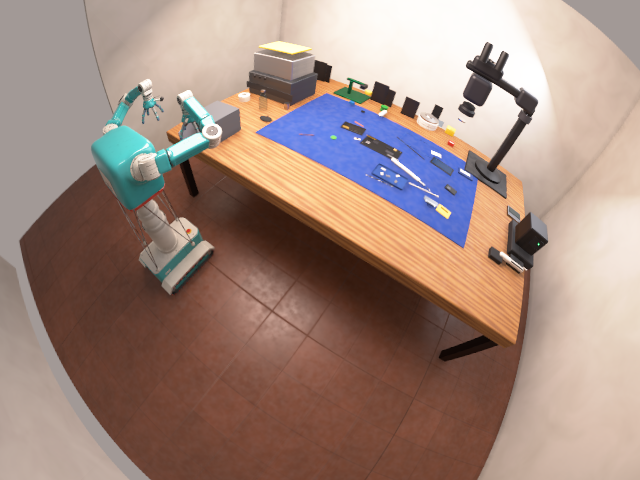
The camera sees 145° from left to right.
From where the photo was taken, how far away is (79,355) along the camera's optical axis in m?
1.186

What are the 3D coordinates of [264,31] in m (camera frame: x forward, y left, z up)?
(2.469, 0.727, 2.731)

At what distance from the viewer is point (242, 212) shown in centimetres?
211.9

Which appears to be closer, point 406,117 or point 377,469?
point 377,469

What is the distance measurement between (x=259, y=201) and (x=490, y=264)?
6.190ft

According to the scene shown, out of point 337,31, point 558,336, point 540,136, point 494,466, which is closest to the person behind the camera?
point 494,466

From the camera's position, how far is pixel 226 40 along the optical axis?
2138 millimetres

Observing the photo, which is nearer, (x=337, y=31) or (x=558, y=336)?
(x=558, y=336)

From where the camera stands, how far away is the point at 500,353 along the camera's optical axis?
167.5 cm

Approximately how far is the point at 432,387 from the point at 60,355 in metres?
2.977

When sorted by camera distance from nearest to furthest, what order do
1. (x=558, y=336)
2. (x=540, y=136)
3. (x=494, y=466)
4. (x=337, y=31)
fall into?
1. (x=494, y=466)
2. (x=558, y=336)
3. (x=540, y=136)
4. (x=337, y=31)

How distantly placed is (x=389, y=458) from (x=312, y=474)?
0.520 m

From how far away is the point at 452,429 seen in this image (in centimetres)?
131.8

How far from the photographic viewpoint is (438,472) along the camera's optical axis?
1.123 metres

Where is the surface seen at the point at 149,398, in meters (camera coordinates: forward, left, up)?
(1.196, 1.150, -1.069)

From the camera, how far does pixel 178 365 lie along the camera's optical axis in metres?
1.373

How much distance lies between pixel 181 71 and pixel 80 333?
265.0 centimetres

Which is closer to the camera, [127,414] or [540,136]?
[127,414]

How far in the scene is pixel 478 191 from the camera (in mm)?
1633

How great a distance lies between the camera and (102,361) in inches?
48.41

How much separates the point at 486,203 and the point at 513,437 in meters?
1.855

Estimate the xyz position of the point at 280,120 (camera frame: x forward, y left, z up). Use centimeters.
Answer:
(172.5, 29.4, 88.9)

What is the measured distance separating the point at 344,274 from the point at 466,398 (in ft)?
4.679
